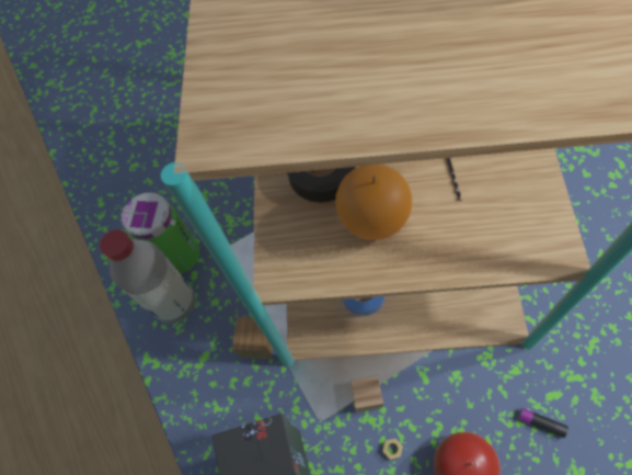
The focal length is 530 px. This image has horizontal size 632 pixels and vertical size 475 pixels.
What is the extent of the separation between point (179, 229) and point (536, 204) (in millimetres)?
404

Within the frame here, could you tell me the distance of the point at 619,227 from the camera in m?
0.68

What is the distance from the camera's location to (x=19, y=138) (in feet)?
5.92

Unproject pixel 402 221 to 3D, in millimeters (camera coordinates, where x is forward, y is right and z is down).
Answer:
(439, 72, -14)

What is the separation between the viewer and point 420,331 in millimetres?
638

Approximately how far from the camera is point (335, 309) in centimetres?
66.1

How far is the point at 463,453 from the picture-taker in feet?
1.73

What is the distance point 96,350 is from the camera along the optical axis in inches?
56.74

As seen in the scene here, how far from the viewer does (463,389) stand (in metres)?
0.61

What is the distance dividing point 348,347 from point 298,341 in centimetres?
6.2

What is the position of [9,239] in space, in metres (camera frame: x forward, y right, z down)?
(1.628, -0.930, 0.007)

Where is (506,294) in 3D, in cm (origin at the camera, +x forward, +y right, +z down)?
(64.8, 23.6, 7.0)

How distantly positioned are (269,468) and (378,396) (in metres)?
0.16

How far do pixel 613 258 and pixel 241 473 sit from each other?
355mm

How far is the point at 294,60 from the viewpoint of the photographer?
12.05 inches

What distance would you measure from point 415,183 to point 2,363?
1.40 m

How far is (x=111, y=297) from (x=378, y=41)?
1.778 ft

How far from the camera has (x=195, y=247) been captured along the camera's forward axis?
0.70 m
